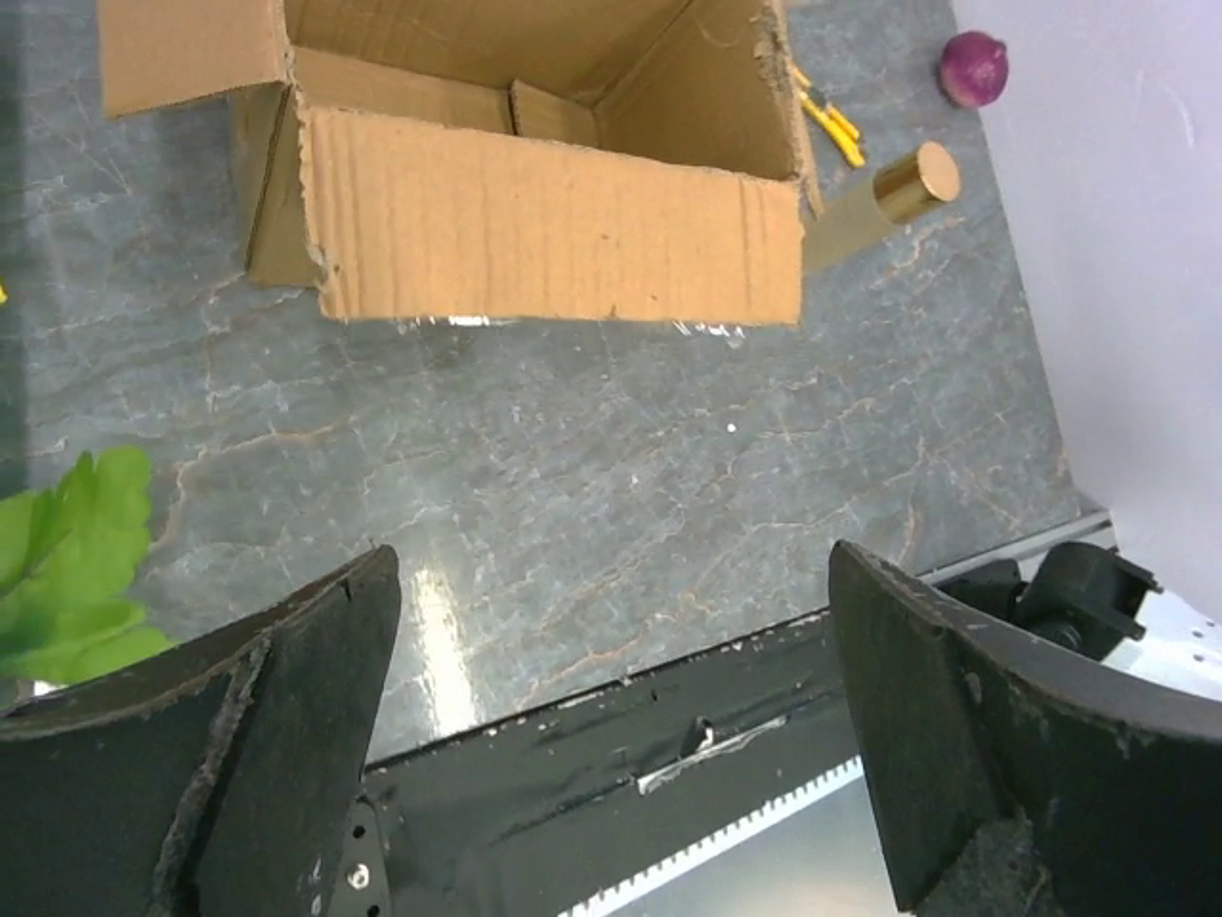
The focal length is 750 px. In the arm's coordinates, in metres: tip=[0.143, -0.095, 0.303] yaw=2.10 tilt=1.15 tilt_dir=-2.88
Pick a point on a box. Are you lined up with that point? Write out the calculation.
Box: pixel (447, 157)
Spot straight below the gripper: (333, 598)
Error right in the picture ~ -0.003 m
Error up in the picture ~ 0.158 m
Picture right, in the arm's axes = (cos(yaw), sin(yaw)) = (cos(2.10), sin(2.10)) = (-0.505, 0.863)
Picture up, in the arm's axes = (-sin(yaw), cos(yaw)) = (-0.863, -0.505)
Move = error right * picture right + error up * picture up = -0.003 * (-0.505, 0.863) + 0.158 * (-0.863, -0.505) = (-0.135, -0.082) m
Goal = tip + move = (0.143, -0.095) + (-0.135, -0.082) = (0.008, -0.177) m
Distance to move = sqrt((-0.135)**2 + (-0.082)**2) = 0.158 m
Lined up (within 0.02 m)? 0.158 >= 0.02, so no
